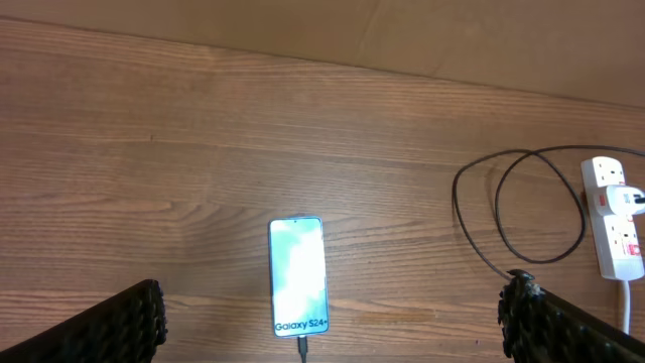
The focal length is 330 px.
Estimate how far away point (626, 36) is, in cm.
47.2
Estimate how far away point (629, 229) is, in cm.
55.1
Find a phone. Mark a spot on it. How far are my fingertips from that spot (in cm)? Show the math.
Where the fingertips would meet: at (320, 298), depth ~ 9.5 cm
Phone: at (296, 246), depth ~ 46.6 cm
Forward = object depth - fingertip depth = 46.6 - 9.5 = 37.1 cm
Right of the fingertips ~ -3.8 cm
Down from the fingertips ~ 5.7 cm
Straight-line distance = sqrt(forward**2 + right**2 + down**2) = sqrt(37.1**2 + (-3.8)**2 + 5.7**2) = 37.7 cm
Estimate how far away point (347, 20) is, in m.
0.464
